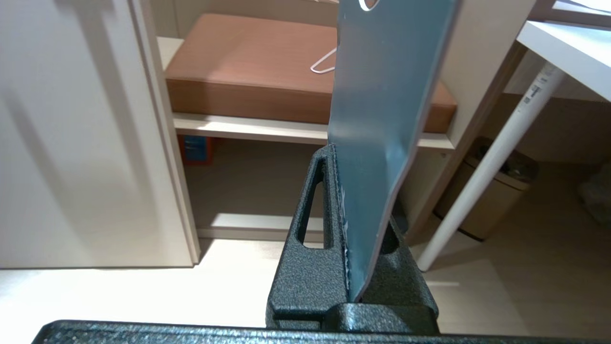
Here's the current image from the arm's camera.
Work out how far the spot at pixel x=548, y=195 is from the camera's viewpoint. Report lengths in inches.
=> About 51.5 inches.
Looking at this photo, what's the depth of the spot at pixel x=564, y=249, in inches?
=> About 43.9 inches.
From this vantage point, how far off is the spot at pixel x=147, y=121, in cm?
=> About 55.7 centimeters.
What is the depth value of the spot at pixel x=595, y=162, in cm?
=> About 152.5 centimeters.
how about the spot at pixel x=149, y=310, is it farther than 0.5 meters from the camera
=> Yes.
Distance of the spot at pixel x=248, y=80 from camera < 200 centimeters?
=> Yes.
